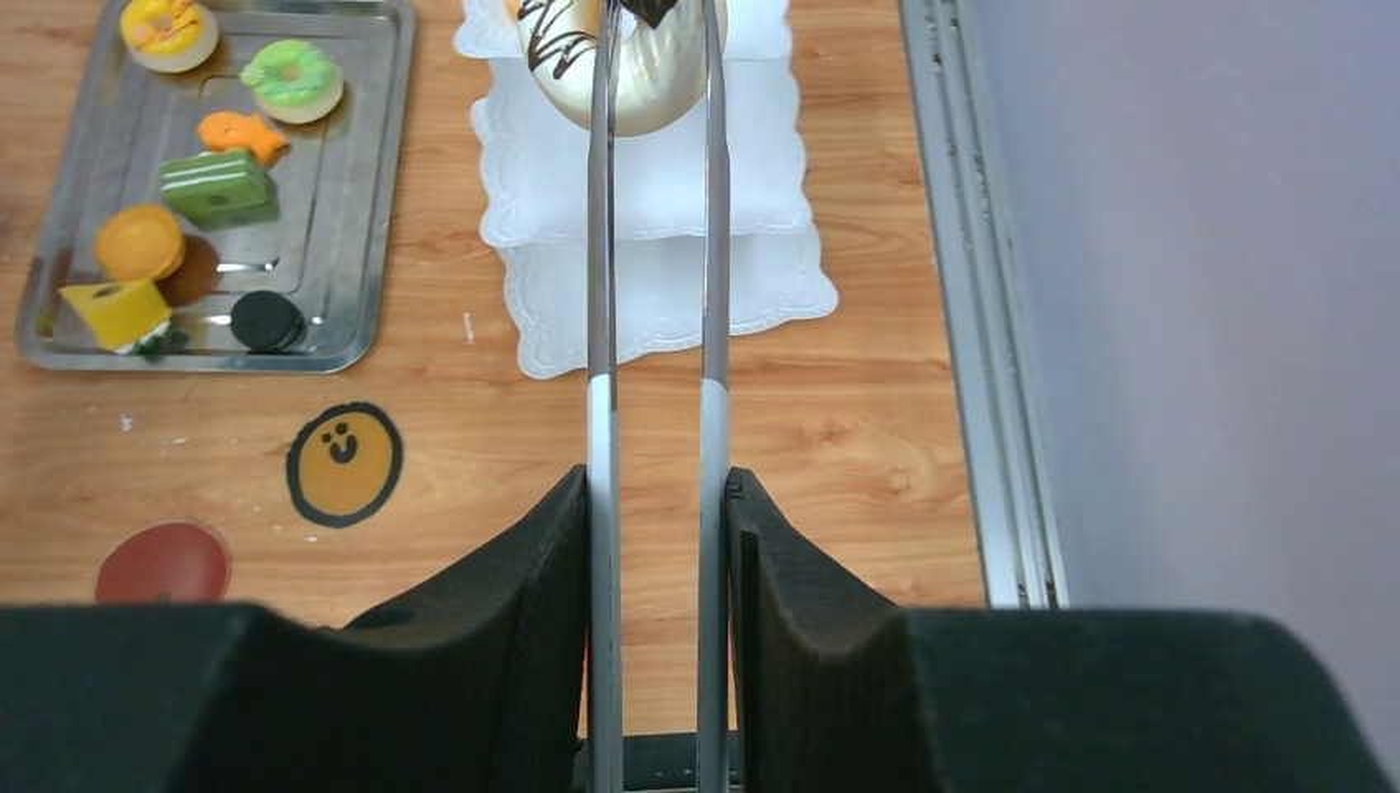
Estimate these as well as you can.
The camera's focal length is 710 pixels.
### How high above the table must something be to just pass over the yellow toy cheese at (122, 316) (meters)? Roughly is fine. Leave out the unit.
0.05

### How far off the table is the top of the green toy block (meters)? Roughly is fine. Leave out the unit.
0.03

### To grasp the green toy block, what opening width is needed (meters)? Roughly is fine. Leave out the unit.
0.04

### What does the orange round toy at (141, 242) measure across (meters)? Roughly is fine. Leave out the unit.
0.06

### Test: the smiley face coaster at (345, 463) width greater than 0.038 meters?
Yep.

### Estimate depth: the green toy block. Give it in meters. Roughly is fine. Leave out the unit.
0.53

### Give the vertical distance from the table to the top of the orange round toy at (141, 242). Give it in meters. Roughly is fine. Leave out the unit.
0.03

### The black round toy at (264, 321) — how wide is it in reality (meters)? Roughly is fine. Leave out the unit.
0.05

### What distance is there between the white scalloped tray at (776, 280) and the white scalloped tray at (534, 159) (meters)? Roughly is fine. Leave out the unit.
0.21

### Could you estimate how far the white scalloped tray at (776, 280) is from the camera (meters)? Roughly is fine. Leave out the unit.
0.56

